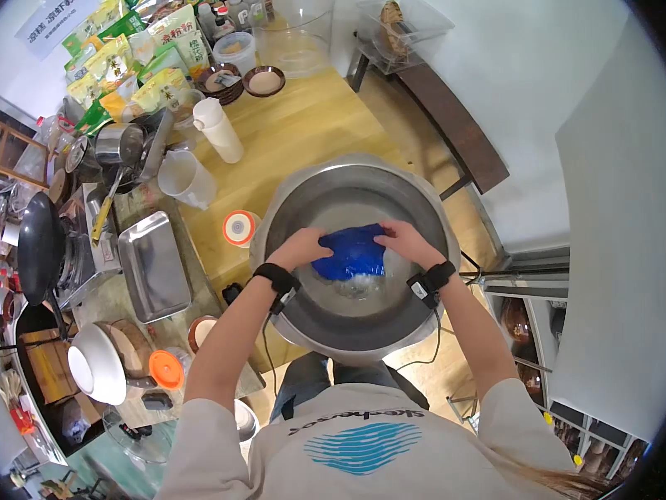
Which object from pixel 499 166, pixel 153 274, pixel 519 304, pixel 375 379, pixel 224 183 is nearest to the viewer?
pixel 375 379

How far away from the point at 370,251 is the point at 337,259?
6.8 centimetres

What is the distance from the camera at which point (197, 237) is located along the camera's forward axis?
58.5 centimetres

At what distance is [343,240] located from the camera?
1.590 feet

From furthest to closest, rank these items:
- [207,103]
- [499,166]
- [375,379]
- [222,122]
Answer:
[499,166] → [375,379] → [222,122] → [207,103]

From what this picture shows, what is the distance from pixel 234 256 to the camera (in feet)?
1.955

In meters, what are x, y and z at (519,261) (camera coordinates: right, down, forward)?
(1.077, 0.078, 1.190)

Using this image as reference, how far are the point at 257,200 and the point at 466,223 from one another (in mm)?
1253

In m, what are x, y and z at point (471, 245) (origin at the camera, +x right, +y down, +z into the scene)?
(0.821, -0.020, 1.363)

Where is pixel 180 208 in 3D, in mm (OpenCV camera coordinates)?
(-399, -108, 580)

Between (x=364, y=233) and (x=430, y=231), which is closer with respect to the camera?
(x=364, y=233)

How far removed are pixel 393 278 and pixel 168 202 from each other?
61.3 cm

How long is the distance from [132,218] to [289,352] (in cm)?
57.2

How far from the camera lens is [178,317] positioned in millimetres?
540

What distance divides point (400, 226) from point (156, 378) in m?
0.651

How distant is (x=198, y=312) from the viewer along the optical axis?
546mm

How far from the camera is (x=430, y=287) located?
406 mm

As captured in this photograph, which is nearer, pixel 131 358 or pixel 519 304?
pixel 131 358

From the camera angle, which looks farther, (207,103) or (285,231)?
(285,231)

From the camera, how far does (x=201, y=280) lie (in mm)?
563

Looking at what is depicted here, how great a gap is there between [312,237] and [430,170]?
46.52 inches

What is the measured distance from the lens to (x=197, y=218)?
0.587m

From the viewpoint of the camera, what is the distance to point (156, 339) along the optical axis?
1.777ft
